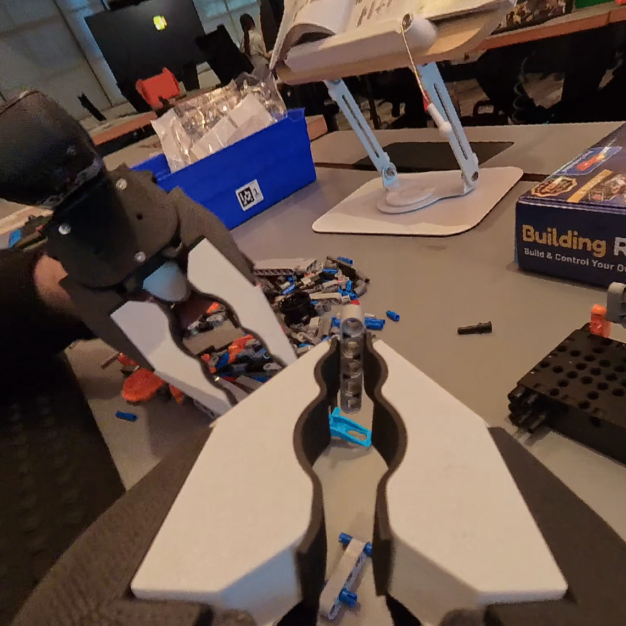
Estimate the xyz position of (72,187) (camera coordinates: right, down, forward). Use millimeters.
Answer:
(-117, -59, 246)

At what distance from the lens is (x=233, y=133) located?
0.775 meters

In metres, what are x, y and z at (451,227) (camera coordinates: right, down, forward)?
(0.147, -0.085, 0.465)

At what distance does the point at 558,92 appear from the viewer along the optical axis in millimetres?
2549

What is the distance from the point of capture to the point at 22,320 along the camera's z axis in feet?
1.231

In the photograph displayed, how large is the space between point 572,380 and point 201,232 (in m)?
0.226

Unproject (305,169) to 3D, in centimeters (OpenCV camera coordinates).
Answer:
(-0.4, -22.2, 76.5)

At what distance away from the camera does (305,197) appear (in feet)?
2.387

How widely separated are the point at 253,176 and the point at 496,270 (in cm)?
44.0

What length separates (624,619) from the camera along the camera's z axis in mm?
50

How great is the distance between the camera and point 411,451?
0.274 ft

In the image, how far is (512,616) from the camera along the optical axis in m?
0.052

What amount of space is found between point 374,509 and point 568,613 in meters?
0.179

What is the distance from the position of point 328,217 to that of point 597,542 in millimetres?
566

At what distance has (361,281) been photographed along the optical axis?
423 millimetres

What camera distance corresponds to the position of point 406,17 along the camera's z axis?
38.8 centimetres
